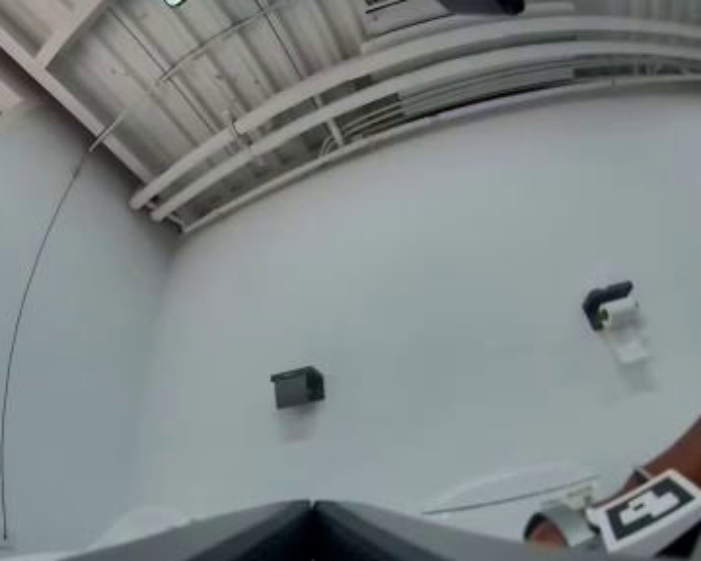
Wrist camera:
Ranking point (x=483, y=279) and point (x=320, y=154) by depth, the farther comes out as point (x=320, y=154).
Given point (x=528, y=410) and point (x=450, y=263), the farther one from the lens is point (x=450, y=263).
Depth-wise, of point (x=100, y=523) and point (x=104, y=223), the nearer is point (x=100, y=523).
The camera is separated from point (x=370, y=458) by 32.2 inches.
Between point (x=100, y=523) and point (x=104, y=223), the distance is 69.9 inches.
